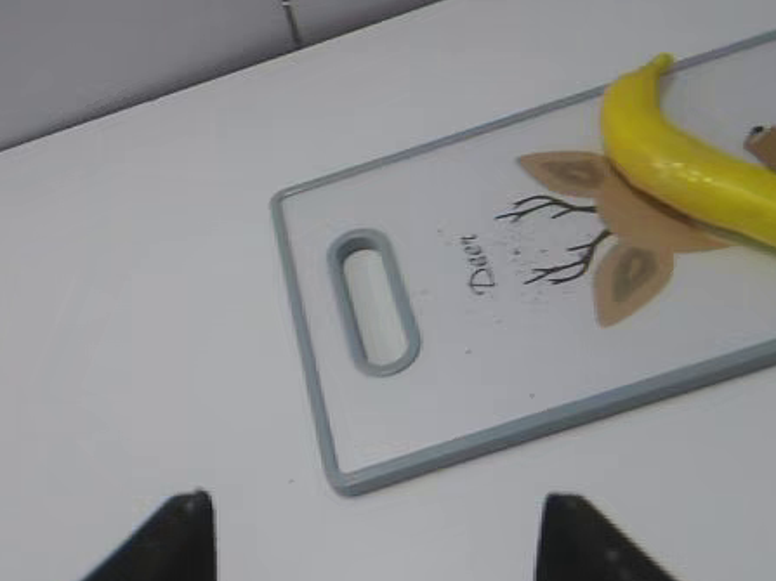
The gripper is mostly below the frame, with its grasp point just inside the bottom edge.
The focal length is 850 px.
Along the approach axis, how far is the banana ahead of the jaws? 0.340m
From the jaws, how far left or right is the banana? Right: 0.183m
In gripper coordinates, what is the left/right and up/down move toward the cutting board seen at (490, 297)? Right: 0.069m; down: 0.076m
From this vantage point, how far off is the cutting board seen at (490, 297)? 0.476m
